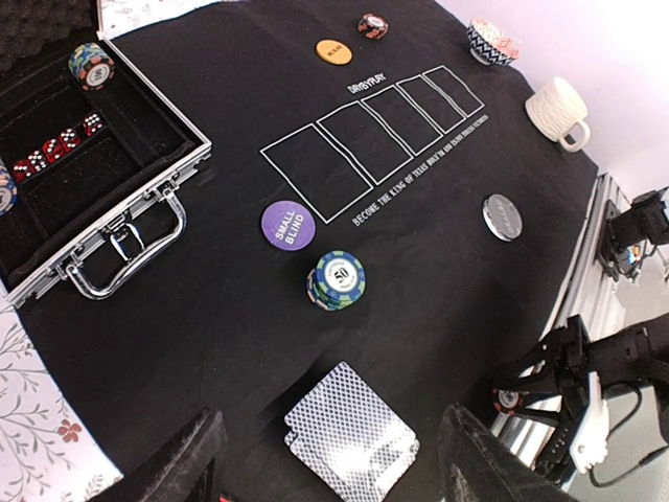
How much left-right adjustment before the fingers are lined up with the purple disc (m)?
left: 0.038 m
Along the approach vector, what's the offset from the TCP to the purple disc (m)?
about 0.219 m
